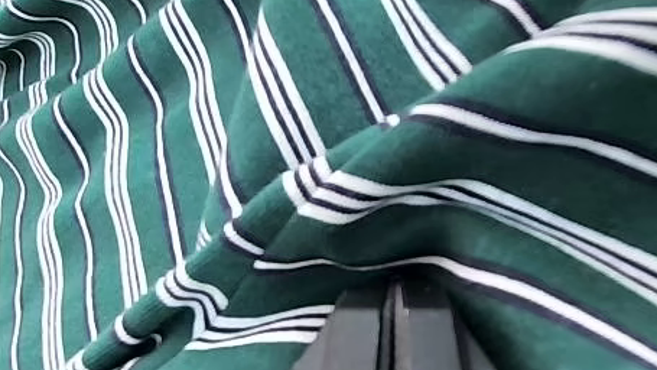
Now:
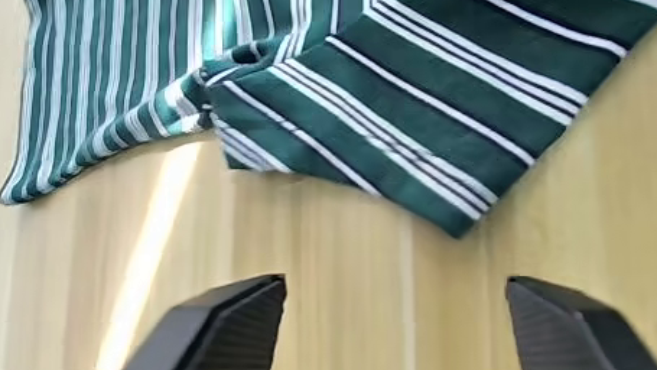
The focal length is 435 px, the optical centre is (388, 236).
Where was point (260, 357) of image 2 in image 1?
on the gripper
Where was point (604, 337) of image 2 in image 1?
on the gripper
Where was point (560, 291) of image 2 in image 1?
on the gripper
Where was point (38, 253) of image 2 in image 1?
out of view
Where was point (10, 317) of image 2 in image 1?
out of view
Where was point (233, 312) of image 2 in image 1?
on the gripper
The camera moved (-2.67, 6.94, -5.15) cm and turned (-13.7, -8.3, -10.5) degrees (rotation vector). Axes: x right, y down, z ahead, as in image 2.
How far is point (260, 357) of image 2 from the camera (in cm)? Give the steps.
Match in image 1: it moves with the camera, so can't triangulate
Depth by eye ≈ 8.7 cm
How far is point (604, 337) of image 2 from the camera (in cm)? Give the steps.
Match in image 1: it moves with the camera, so can't triangulate
Depth by eye ≈ 6.5 cm
